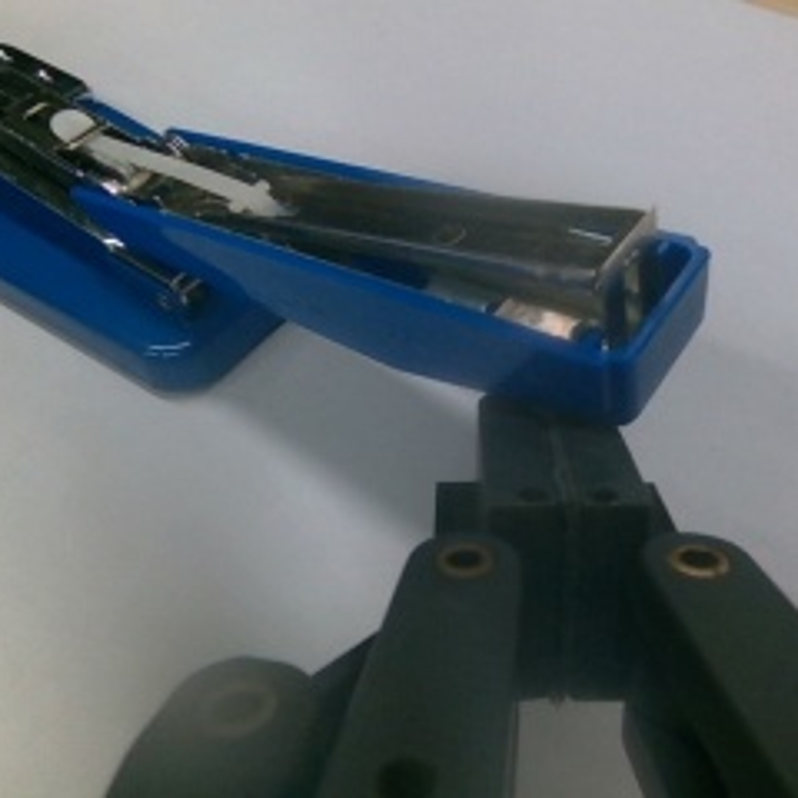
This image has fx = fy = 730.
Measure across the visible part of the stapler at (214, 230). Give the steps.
Actual span ~ 4.9 cm
Endpoints: (170, 390), (240, 141)
Span in the image = sqrt((240 - 170)**2 + (390 - 141)**2) = 259 px
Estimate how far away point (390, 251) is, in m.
0.088
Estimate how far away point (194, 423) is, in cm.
13.9
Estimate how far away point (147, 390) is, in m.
0.144
